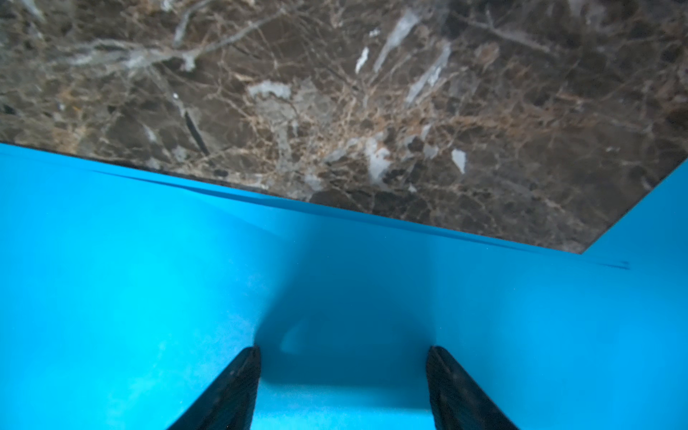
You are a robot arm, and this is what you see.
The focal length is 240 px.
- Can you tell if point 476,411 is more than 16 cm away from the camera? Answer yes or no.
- No
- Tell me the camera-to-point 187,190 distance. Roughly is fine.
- 9 cm
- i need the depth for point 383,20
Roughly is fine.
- 9 cm
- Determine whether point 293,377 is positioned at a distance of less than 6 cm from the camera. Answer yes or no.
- No
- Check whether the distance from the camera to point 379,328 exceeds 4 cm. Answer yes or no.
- Yes
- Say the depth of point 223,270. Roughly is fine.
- 9 cm
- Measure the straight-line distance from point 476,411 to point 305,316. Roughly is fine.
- 6 cm
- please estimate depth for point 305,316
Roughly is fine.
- 9 cm
